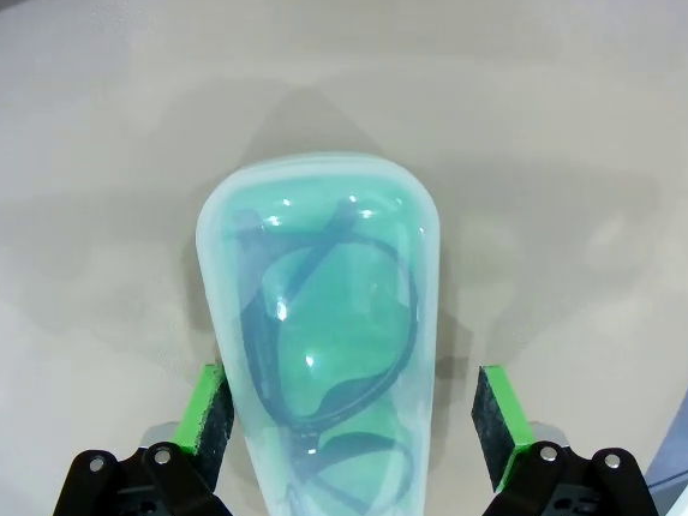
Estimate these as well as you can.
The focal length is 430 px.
What is the distance between the spot at [342, 331] and the green case at [322, 337], measured point to point (m)? Best guess: 0.006 metres.
What's the camera's distance to the green case at [322, 337] (m)? 0.116 metres or so.
Tell me the distance from the viewpoint to the spot at [58, 216]. (in m) Estimated at 0.122 metres.
How far back from the lens is the spot at [551, 227] (m)? About 0.130 metres.
what is distance of the spot at [154, 21] to the camera
(in m) Roughly 0.102 metres.
